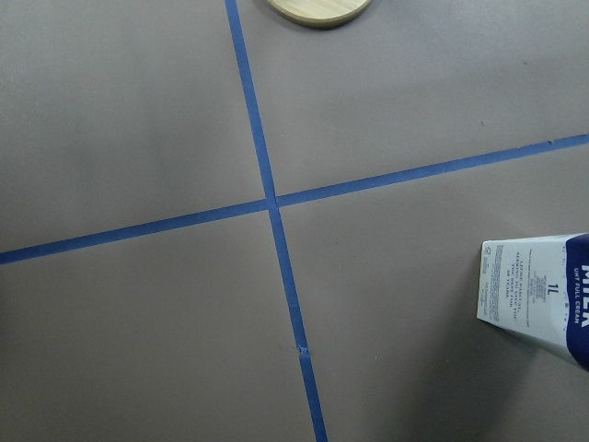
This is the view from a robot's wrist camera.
How far into the scene is point (x=392, y=163), counting from the camera? Round it.
15 inches
How far into the scene is point (x=203, y=244), counting from the camera? Round it.
15 inches
How far into the scene is point (x=262, y=132), counting from the camera? Round it.
15 inches
How far into the scene is point (x=478, y=416), counting from the camera? Round it.
15 inches
How far into the scene is point (x=40, y=72), counting from the camera? Round it.
15 inches
How far into the scene is point (x=140, y=118), counting from the camera? Round it.
15 inches
Quick one: depth of point (x=465, y=87)? Round it.
16 inches
Could you tell me how far apart point (x=478, y=416) and point (x=203, y=244) really are? Round it.
11 inches
